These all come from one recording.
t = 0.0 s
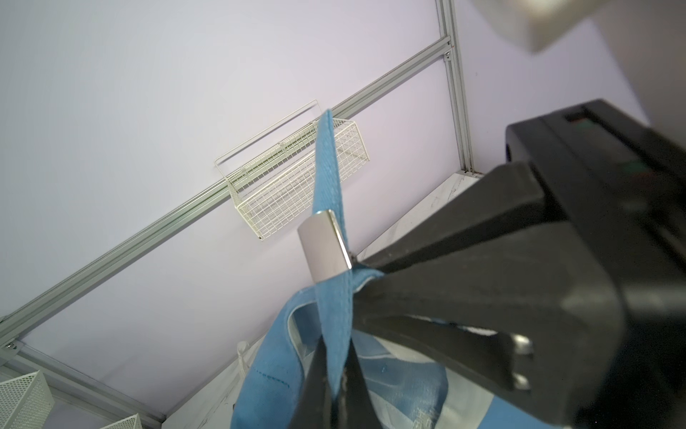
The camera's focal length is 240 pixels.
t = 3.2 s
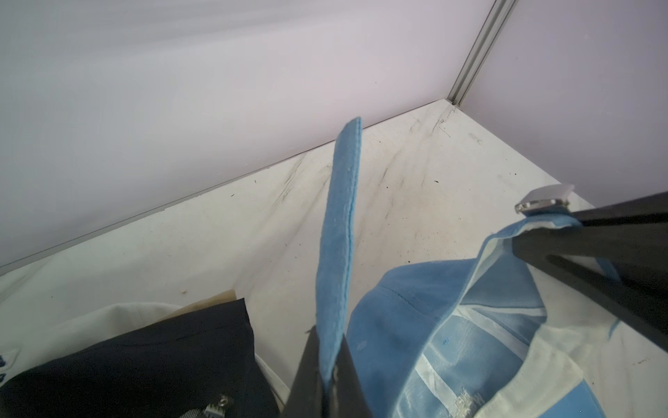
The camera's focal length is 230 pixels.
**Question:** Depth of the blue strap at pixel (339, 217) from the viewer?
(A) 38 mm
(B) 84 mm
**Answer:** B

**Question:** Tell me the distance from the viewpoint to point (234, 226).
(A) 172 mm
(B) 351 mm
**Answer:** B

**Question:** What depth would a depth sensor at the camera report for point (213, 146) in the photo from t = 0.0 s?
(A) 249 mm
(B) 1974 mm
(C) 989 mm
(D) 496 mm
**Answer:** D

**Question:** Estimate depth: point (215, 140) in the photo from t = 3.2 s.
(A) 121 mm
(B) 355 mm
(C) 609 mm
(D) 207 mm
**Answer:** B

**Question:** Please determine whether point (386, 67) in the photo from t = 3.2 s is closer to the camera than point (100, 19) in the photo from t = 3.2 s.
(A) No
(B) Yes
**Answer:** A

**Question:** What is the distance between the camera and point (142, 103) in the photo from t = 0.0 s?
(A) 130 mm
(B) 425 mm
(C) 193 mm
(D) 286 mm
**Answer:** B

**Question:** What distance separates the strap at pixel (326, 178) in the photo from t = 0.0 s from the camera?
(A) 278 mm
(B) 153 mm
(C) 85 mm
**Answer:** C

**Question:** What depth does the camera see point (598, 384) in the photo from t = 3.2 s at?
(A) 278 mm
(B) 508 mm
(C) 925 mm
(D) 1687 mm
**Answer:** A

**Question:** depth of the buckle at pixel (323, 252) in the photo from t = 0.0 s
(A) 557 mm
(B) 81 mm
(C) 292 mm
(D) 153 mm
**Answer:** B

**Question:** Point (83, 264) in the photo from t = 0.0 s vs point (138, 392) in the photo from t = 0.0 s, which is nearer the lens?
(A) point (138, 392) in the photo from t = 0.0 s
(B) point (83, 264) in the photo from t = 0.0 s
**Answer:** B

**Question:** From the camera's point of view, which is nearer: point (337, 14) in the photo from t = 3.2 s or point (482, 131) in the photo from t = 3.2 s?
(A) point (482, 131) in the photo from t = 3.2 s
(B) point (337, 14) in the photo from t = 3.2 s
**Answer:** B

